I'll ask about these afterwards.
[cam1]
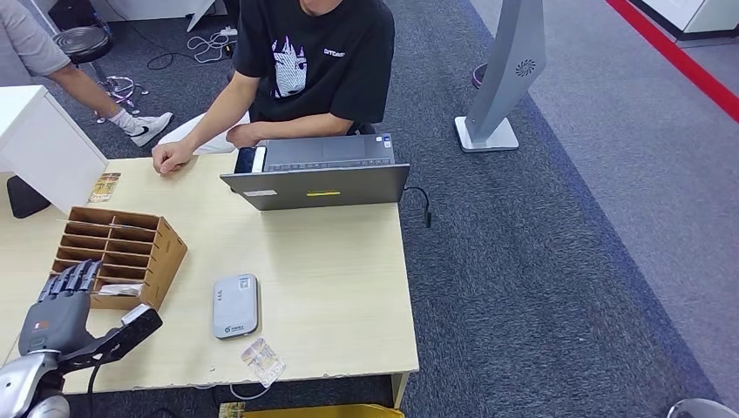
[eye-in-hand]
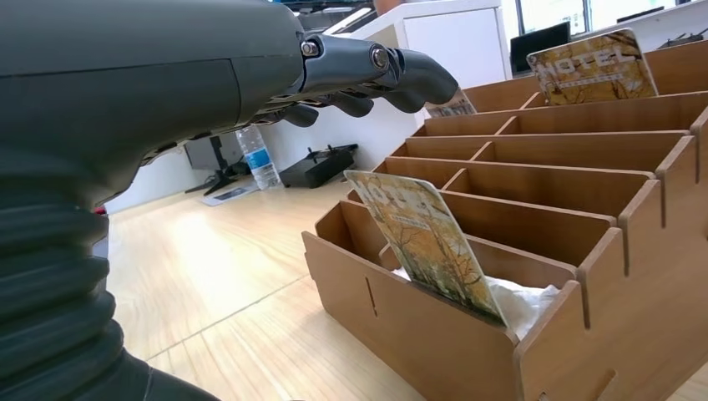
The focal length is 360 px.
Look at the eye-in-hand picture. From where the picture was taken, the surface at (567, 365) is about 112 mm away.
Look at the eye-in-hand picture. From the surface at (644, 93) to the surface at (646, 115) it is 10 mm.
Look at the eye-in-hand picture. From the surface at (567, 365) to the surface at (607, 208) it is 64 mm.
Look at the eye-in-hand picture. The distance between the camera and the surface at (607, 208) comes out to 140 mm.
